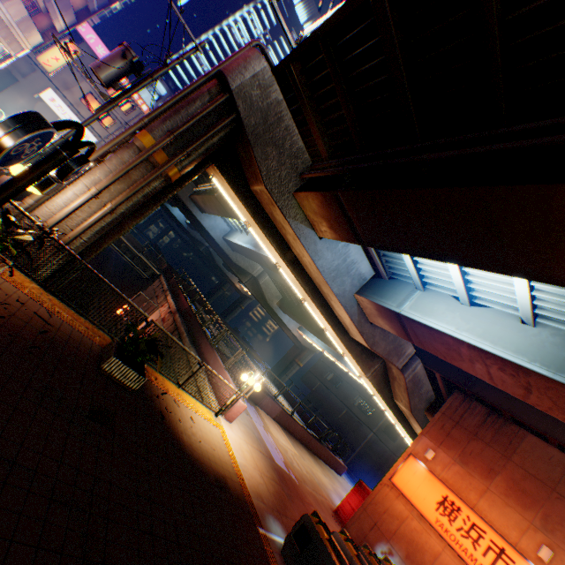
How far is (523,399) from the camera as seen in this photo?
27.7 ft

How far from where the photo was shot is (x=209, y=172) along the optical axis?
36.9 ft

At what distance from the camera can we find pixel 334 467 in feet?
80.2

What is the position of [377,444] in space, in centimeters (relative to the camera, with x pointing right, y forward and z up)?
(1328, 3953, -2267)

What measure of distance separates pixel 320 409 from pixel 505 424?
37.2 m

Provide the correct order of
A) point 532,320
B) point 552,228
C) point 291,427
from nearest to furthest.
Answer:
1. point 552,228
2. point 532,320
3. point 291,427

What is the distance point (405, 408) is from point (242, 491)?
13701 mm

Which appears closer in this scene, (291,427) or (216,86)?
(216,86)

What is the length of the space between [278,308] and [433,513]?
89.5 ft

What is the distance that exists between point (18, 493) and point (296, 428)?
20096 millimetres

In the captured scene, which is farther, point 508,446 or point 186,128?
point 508,446

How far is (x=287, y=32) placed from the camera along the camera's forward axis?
313 inches

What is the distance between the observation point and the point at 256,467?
33.3 feet

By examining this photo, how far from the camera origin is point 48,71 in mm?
23422

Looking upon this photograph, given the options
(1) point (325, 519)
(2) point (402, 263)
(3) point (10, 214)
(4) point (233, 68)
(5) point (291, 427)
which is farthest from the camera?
(5) point (291, 427)

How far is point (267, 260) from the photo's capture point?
22203 millimetres

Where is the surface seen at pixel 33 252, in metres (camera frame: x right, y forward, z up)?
(-6.91, 7.83, 0.82)

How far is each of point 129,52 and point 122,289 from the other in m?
33.6

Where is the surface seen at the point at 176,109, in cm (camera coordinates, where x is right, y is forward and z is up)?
(-321, 852, 520)

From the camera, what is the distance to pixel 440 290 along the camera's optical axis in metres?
10.4

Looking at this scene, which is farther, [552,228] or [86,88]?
[86,88]

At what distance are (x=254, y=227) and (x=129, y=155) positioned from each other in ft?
16.9

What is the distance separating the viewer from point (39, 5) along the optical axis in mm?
21672
